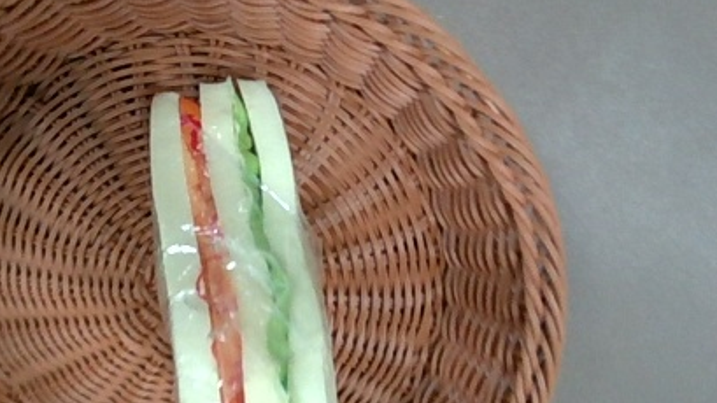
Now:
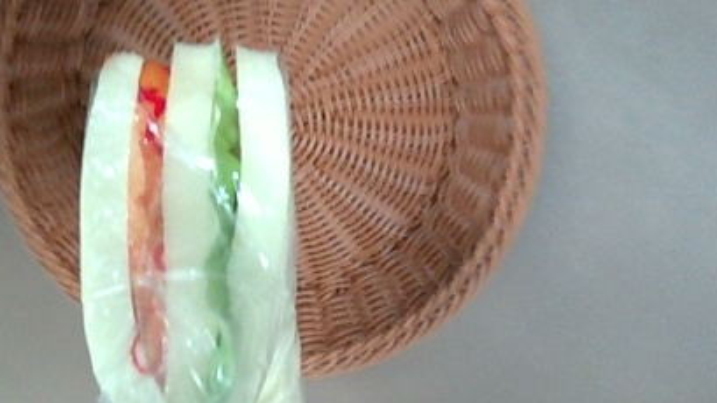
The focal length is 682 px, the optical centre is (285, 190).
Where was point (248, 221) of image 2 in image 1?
moved
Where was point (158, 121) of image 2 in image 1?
moved
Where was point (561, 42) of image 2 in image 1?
[569, 168]
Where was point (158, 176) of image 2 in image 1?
moved
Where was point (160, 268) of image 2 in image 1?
moved
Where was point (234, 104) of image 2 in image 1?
moved
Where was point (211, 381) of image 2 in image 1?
moved
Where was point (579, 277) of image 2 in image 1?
out of view
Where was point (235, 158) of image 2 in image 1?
moved
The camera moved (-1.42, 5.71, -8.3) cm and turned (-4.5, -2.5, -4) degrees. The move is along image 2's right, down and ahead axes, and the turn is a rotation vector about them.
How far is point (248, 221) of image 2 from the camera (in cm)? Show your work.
Same point in image 1: it moved, so can't triangulate
Estimated depth ~ 14.0 cm
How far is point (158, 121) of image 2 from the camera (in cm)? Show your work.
Same point in image 1: it moved, so can't triangulate
Estimated depth ~ 14.6 cm
